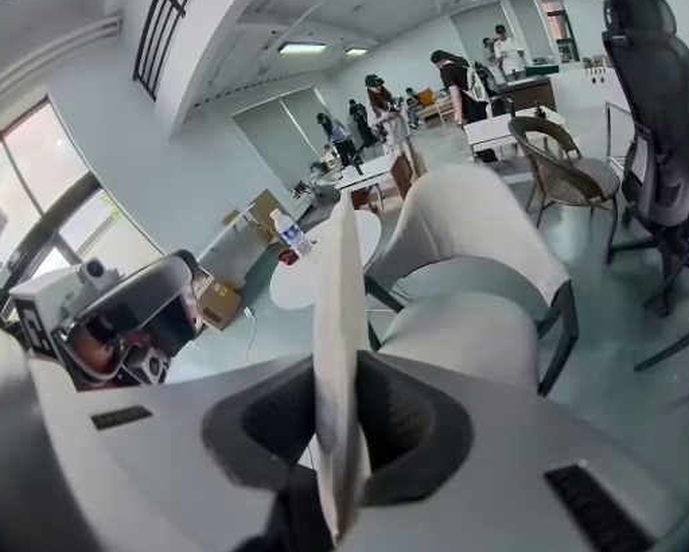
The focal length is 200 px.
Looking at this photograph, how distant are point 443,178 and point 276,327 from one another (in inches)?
67.70

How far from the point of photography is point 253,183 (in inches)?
123.14

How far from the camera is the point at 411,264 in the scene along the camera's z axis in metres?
0.61

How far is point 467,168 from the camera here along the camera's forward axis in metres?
0.40

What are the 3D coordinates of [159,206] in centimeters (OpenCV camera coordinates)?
(-248.3, -86.1, 202.7)

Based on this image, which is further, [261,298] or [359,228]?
[261,298]

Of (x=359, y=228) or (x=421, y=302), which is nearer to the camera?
(x=421, y=302)

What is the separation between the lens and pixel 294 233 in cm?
63.4

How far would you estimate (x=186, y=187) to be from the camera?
2.28 metres

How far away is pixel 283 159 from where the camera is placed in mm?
3646

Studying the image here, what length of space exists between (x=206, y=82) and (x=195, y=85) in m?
0.76

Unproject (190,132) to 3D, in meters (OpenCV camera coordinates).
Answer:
(-2.383, -2.141, 2.177)

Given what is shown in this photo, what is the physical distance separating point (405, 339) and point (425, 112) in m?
5.84

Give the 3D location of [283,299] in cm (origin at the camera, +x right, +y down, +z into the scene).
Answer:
(-20.4, 8.1, 66.5)

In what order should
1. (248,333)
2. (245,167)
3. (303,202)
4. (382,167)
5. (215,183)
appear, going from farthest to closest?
(303,202) > (245,167) > (215,183) > (248,333) > (382,167)

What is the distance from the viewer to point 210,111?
234.9cm

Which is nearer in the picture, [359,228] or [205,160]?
[359,228]

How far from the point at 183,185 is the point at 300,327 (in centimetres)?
264.2

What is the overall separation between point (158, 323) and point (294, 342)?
4.946ft

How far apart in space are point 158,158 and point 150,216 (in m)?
0.85

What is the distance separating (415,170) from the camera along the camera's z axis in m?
2.19

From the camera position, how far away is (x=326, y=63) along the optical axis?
11.957 ft

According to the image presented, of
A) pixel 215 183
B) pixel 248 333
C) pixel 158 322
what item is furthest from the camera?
pixel 215 183
